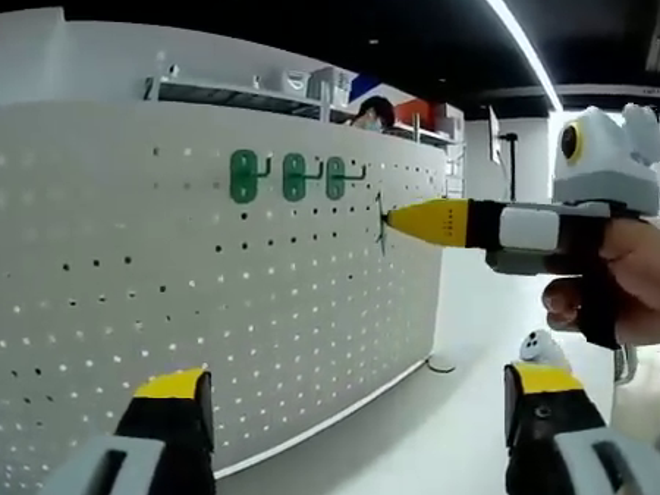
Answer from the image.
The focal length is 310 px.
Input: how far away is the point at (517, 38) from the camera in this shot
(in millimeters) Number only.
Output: 2081
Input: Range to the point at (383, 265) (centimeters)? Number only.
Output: 39.2
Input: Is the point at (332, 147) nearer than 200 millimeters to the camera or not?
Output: no
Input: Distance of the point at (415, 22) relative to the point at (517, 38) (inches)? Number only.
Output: 42.0
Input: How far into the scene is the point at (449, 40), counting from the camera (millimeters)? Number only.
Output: 2793
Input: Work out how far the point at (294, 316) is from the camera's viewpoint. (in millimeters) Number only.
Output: 309
